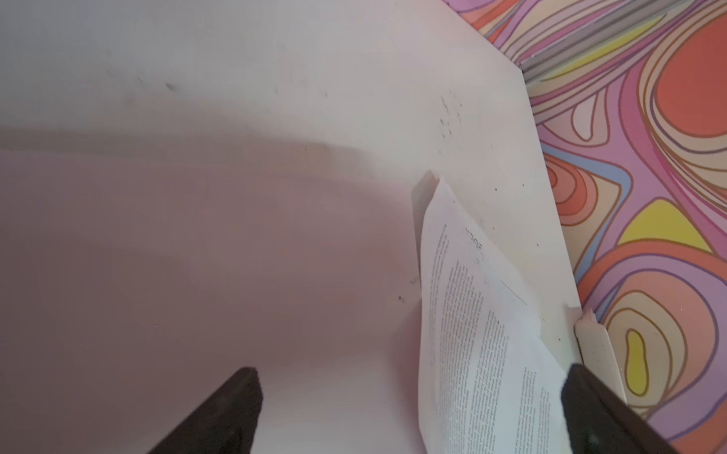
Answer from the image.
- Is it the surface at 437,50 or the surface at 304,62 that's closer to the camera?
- the surface at 304,62
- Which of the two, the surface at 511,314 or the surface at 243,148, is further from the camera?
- the surface at 511,314
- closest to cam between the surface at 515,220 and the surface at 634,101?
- the surface at 515,220
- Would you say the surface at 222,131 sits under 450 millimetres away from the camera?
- yep
